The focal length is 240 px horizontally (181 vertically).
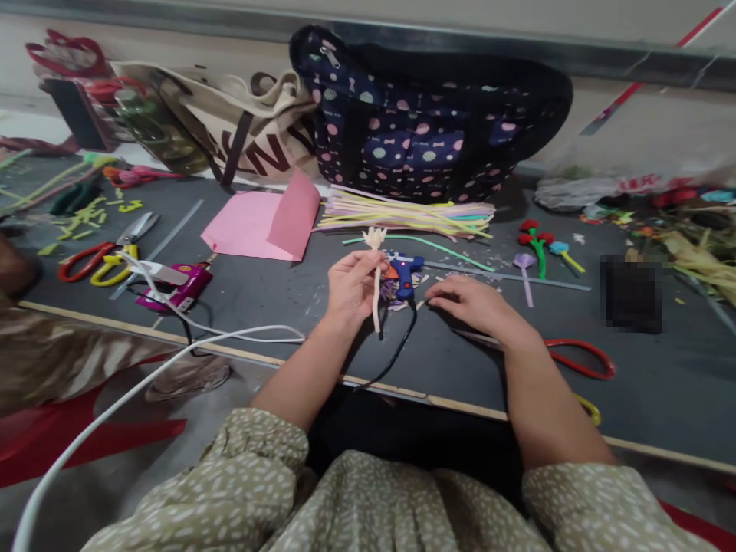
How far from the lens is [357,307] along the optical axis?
0.305 metres

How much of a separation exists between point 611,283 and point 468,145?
382mm

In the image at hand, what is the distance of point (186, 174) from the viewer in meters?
0.568

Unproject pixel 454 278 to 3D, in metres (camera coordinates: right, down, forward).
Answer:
(0.127, 0.006, 0.349)

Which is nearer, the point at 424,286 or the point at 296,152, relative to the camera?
the point at 424,286

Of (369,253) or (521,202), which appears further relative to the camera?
(521,202)

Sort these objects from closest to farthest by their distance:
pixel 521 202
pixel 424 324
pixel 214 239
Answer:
pixel 424 324 → pixel 214 239 → pixel 521 202

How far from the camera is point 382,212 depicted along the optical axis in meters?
0.445

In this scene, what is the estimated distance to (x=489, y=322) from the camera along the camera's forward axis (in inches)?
11.26

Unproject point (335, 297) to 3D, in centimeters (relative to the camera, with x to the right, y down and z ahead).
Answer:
(-4.0, 3.5, 30.2)

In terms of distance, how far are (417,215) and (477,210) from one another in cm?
11.1

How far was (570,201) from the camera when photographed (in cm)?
46.5

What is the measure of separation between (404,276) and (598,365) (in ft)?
1.079

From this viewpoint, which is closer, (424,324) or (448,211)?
(424,324)

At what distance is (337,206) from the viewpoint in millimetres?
446

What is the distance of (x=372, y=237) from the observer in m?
0.281

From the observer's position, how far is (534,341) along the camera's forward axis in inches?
10.75

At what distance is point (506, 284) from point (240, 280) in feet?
1.509

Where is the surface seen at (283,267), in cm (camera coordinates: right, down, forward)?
(-15.1, -1.9, 43.9)

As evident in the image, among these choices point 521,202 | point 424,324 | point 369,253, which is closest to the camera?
point 369,253

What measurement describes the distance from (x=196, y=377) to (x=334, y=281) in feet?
2.907

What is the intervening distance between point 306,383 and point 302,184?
41.7 cm

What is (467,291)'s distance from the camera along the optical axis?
306 mm
